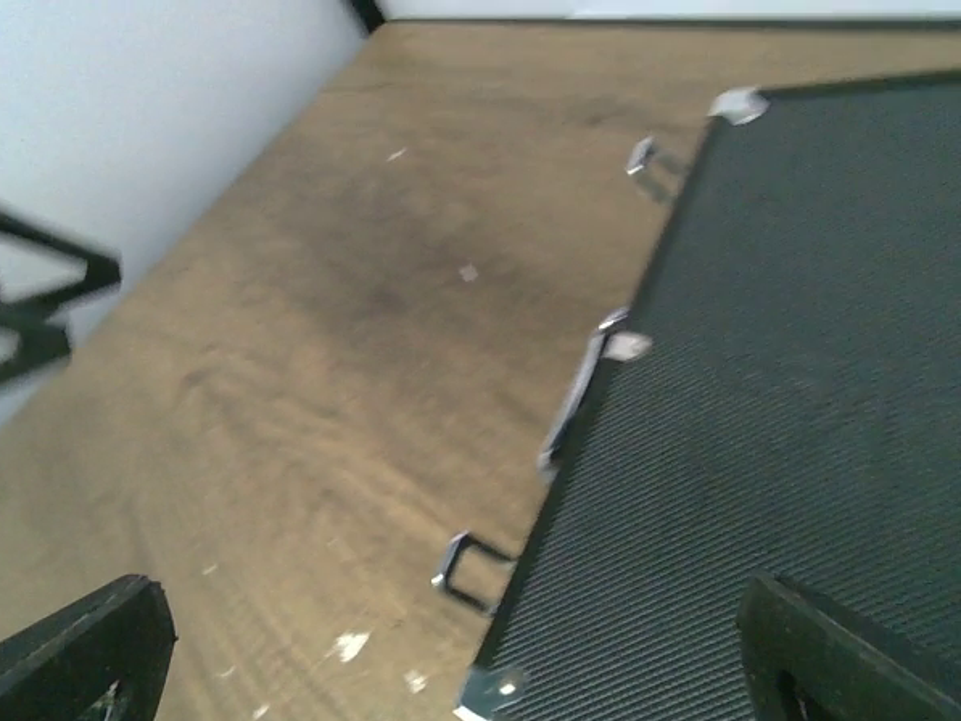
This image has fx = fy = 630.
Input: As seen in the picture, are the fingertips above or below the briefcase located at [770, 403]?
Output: In the picture, the fingertips are below the briefcase located at [770, 403].
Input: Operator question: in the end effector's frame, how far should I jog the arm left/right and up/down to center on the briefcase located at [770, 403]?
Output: The gripper should go 0.11 m right and 0.02 m down.
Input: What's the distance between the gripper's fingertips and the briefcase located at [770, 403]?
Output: The briefcase located at [770, 403] is 0.16 m away.
